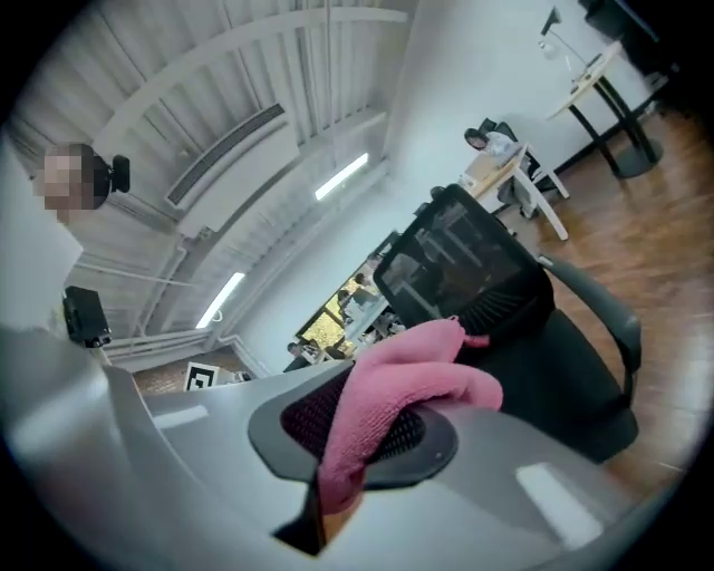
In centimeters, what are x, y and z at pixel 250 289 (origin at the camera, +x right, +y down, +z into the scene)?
(-201.7, 15.4, 283.3)

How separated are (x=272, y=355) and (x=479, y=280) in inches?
164.03

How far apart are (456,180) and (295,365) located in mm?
3889

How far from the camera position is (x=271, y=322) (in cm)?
350.5

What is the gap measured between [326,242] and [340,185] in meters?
1.287

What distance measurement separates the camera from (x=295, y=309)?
11.820 ft

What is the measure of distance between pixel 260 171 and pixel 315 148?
0.888 meters

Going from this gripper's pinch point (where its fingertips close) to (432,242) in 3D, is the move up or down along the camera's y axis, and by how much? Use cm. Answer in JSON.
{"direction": "up", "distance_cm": 17.3}

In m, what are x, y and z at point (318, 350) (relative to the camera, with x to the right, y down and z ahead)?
(-0.636, 1.109, 2.531)

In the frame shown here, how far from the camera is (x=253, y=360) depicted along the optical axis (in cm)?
322.9

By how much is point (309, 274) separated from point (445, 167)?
3.435 meters

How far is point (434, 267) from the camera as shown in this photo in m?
0.500

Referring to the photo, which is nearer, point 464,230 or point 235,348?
point 464,230

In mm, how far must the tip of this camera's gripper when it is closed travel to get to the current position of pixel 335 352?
3730

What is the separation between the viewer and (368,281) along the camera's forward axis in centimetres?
287.2

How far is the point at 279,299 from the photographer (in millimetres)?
3569

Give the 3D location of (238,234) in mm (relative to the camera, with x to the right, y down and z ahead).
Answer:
(-1890, -730, 2273)

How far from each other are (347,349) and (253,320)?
89.15 inches

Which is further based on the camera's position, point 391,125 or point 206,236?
point 391,125

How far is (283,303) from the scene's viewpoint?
140.84 inches

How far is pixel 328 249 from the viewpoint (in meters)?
3.775

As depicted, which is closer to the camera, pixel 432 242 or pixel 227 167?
pixel 432 242

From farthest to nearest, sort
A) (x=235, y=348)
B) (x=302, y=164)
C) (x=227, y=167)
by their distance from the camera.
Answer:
(x=235, y=348) > (x=302, y=164) > (x=227, y=167)

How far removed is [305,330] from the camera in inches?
143.30

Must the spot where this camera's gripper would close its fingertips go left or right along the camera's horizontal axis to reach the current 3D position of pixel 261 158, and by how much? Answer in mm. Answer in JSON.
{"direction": "left", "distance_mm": 1005}

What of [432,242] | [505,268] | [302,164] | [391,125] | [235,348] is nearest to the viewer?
[505,268]

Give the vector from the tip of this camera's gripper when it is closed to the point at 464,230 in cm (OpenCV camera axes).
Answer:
(30.0, -19.4, 30.3)
